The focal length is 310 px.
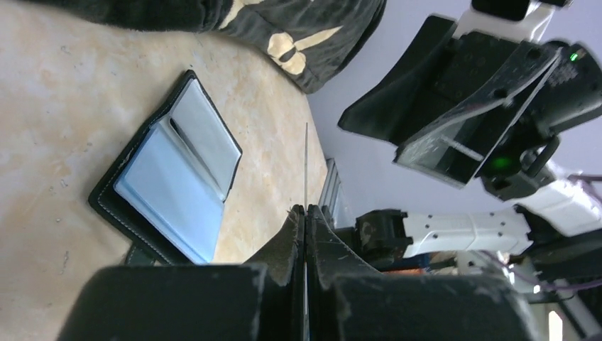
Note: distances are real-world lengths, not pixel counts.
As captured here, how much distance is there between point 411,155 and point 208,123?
186 millimetres

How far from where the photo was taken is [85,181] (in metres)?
0.171

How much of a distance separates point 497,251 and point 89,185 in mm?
550

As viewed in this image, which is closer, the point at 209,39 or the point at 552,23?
the point at 209,39

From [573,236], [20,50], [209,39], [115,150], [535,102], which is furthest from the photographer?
[573,236]

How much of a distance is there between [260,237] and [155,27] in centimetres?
23.8

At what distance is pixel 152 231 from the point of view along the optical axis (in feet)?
0.654

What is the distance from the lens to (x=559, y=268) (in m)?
0.494

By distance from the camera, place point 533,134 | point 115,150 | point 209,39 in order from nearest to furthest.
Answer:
point 115,150
point 533,134
point 209,39

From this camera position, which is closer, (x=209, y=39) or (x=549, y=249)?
(x=209, y=39)

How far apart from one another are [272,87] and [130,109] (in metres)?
0.301

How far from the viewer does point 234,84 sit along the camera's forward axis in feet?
1.206

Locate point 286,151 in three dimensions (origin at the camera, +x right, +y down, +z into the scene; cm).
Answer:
(-3.2, -3.0, 49.8)

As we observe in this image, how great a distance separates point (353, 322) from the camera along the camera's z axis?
0.099 feet

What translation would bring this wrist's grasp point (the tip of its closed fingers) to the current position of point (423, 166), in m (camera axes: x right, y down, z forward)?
(0.072, -0.022, 0.039)

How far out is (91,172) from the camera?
0.575ft

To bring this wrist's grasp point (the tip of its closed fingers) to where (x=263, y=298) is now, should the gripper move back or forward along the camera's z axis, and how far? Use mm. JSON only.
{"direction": "back", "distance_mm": 114}

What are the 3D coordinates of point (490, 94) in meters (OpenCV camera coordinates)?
(0.113, -0.047, 0.186)

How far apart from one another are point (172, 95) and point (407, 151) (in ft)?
0.614

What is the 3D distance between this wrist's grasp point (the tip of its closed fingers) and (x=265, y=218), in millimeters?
240

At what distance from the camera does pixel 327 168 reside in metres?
0.768

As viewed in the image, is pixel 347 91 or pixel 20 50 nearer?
pixel 20 50

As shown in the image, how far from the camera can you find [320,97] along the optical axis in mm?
754

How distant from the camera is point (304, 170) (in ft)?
1.868

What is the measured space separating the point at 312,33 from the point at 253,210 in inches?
10.37

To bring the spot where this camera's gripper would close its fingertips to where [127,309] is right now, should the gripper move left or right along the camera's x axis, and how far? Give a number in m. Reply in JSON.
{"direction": "left", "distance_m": 0.018}

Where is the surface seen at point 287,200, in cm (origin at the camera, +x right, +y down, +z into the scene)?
(-2.7, 4.5, 46.3)
